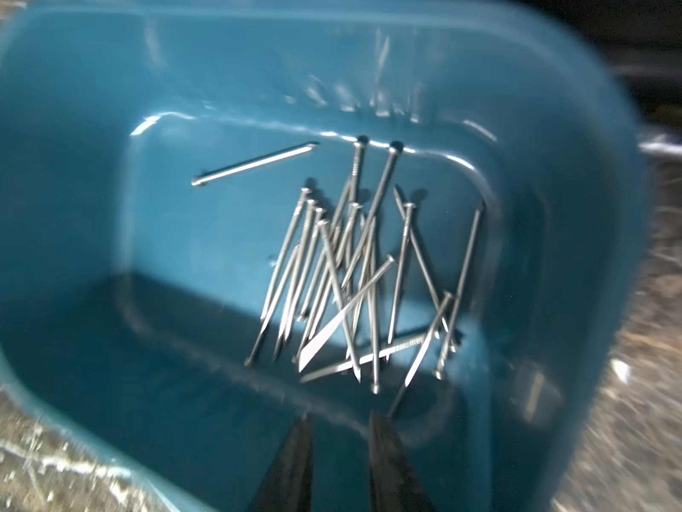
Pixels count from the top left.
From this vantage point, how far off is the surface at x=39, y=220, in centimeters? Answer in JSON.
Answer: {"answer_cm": 14.8}
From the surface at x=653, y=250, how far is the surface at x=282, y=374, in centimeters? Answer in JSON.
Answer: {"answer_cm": 17.8}
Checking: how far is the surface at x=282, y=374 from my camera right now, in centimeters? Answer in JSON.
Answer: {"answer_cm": 16.5}
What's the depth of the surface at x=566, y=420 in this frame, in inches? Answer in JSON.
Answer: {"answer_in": 2.7}
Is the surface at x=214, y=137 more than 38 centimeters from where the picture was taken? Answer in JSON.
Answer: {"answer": false}
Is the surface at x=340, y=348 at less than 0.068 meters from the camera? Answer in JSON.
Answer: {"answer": false}
